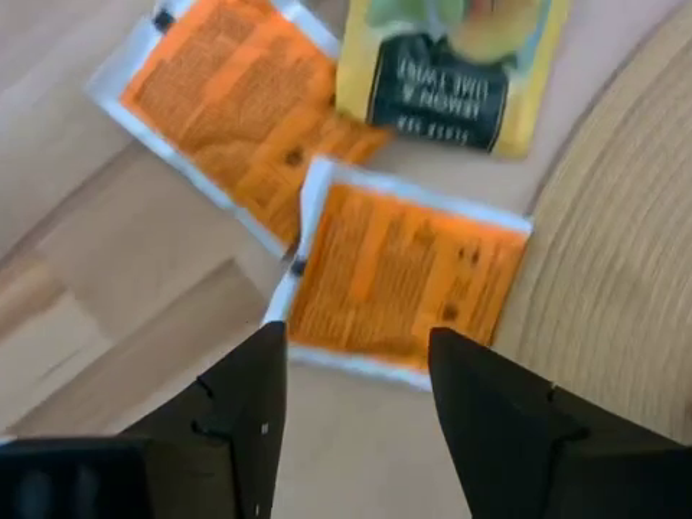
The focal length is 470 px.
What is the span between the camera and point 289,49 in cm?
14.3

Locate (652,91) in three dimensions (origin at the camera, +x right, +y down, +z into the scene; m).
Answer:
(0.097, -0.053, 0.152)

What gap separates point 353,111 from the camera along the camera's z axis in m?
0.143

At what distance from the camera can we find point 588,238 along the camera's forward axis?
0.520ft

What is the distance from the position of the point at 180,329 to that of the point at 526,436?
0.407ft

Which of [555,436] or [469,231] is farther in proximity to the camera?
[469,231]

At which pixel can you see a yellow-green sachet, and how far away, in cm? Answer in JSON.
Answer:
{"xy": [454, 65], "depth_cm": 14.5}

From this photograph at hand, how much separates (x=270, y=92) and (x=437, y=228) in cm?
6.8

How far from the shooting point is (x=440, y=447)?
6.65 inches

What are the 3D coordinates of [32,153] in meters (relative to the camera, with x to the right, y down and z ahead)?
(-0.104, -0.035, 0.149)

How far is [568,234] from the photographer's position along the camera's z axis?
0.519 feet

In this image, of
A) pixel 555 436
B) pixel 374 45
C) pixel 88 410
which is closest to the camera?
pixel 555 436

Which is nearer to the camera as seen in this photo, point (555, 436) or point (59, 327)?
point (555, 436)

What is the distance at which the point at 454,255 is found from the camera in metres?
0.154

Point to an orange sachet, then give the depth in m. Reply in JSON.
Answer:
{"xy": [404, 271], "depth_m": 0.154}

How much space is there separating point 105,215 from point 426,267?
0.108 metres

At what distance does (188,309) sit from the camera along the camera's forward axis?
0.158m

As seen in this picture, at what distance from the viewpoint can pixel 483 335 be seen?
0.160m

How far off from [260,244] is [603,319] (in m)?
0.119
